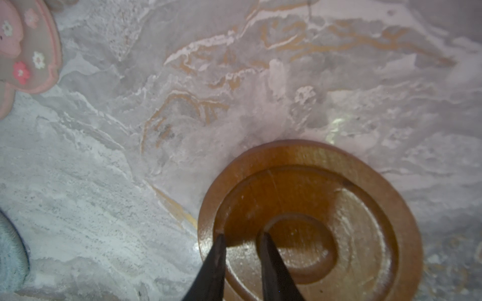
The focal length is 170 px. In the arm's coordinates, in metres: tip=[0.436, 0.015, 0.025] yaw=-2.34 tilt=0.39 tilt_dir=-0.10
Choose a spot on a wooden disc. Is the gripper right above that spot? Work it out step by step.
Wooden disc: at (297, 189)
Where the gripper would land: (241, 241)
Offset right in the picture ≈ 0.030 m
Offset up in the picture ≈ 0.031 m
Picture right, in the arm's axes = (cos(yaw), sin(yaw)) = (cos(-2.34), sin(-2.34)) = (-0.696, -0.718)
Picture up, in the arm's axes = (-sin(yaw), cos(yaw)) = (0.718, -0.696)
Move = offset right * picture right + offset up * picture up = 0.030 * (-0.696, -0.718) + 0.031 * (0.718, -0.696) = (0.001, -0.043) m
Target = tip + move = (0.436, 0.015) + (0.001, -0.043) = (0.437, -0.028) m
Length of the move = sqrt(0.001^2 + (-0.043)^2) = 0.043 m
Lined up (within 0.02 m)? 0.043 >= 0.02, so no
